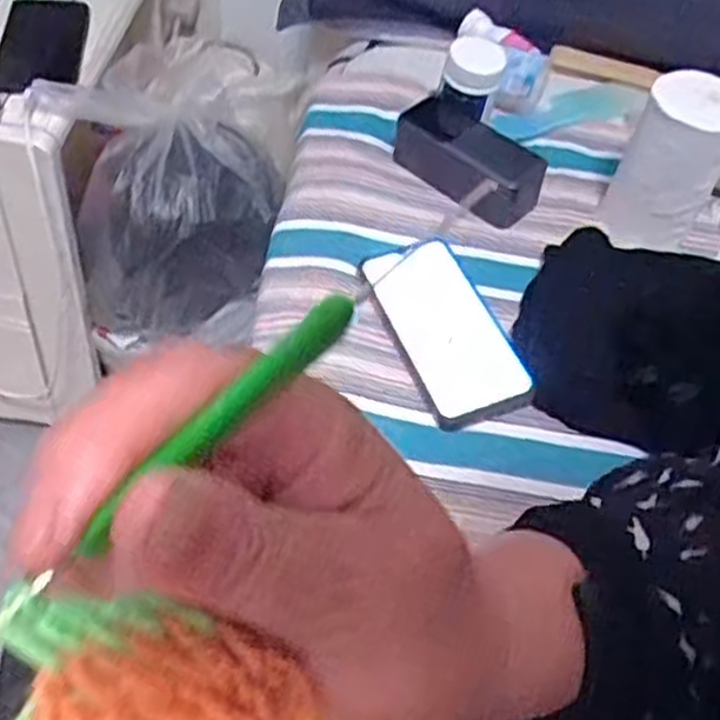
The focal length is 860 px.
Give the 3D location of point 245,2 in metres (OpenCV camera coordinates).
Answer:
(-0.174, -0.546, 1.292)

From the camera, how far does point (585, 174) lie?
0.807m

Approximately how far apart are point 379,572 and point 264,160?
0.795 metres

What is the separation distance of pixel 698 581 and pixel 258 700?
16.3cm

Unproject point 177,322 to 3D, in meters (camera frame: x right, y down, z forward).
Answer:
(-0.216, -0.045, 1.025)

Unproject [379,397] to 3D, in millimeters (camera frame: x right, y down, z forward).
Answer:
(14, 26, 602)

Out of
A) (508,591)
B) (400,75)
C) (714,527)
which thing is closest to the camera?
(508,591)

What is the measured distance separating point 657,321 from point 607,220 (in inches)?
6.93

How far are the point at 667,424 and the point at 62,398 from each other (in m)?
0.802

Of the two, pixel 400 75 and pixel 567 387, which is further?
pixel 400 75

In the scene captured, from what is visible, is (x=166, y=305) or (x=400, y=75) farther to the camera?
(x=166, y=305)

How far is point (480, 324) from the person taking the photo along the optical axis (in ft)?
2.112

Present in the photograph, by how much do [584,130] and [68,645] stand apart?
0.803m

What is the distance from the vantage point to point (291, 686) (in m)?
0.169

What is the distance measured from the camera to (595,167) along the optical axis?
32.51 inches

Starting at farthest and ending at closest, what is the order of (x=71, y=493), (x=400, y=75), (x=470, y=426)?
(x=400, y=75), (x=470, y=426), (x=71, y=493)

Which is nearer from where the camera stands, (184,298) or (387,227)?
(387,227)

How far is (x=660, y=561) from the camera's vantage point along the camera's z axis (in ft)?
0.856

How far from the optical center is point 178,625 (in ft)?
0.515

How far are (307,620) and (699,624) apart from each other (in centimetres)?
15.2

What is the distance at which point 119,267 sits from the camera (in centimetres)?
92.3

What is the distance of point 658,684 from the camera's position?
0.264 metres

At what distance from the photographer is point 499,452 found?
583 mm
